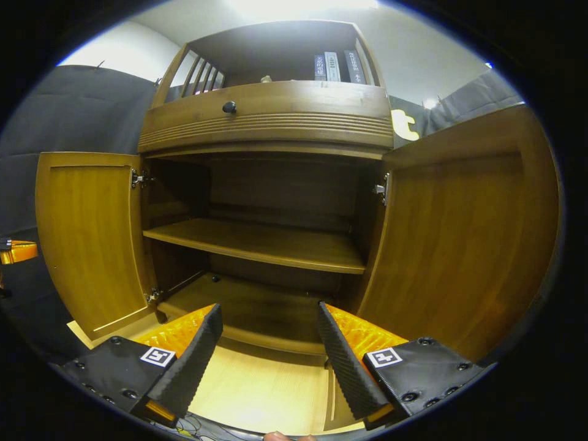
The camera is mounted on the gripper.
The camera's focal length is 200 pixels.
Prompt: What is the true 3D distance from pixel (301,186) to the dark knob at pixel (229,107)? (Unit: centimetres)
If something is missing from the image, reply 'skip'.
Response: about 42.3 centimetres

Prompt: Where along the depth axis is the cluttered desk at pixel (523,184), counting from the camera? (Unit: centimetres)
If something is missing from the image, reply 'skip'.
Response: skip

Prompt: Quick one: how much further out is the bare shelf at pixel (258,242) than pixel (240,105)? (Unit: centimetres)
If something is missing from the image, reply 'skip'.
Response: about 15.2 centimetres

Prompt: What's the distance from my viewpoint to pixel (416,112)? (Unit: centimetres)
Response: about 87.5 centimetres

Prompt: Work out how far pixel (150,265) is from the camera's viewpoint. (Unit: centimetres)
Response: about 43.9 centimetres

